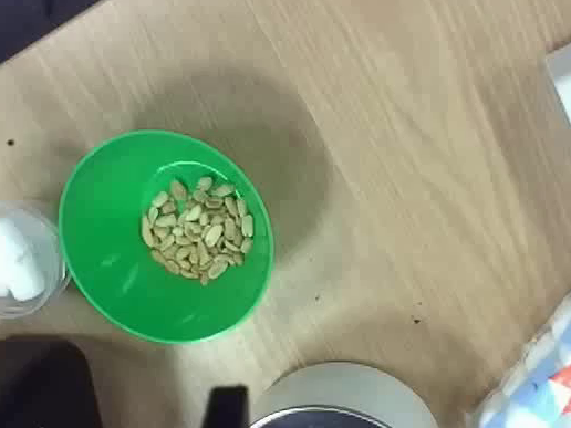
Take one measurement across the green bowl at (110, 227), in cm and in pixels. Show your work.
Real size ≈ 15.5 cm
Edge pixels: (131, 132), (201, 341)
Apparent size = √((201 - 131)² + (341 - 132)²) = 220 px
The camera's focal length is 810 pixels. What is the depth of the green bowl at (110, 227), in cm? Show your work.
Depth = focal length × real size / apparent size = 810 × 15.5 / 220 = 57.1 cm
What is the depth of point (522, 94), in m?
0.553
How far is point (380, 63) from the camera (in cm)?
55.9
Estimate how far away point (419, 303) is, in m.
0.627
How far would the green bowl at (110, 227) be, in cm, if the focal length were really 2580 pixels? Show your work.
Depth = focal length × real size / apparent size = 2580 × 15.5 / 220 = 181.8 cm
